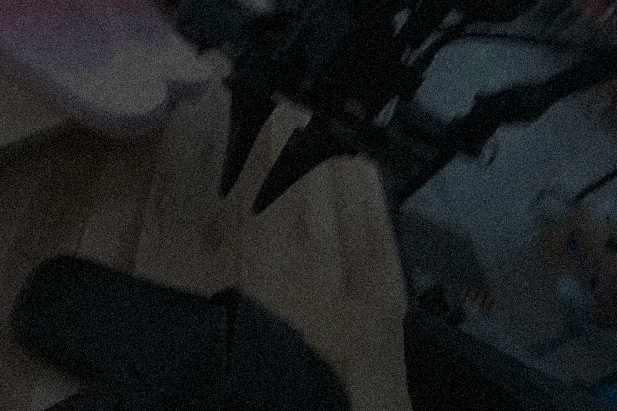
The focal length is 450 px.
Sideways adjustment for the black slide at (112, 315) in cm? Left: 12.6 cm
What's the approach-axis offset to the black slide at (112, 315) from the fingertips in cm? About 17.6 cm
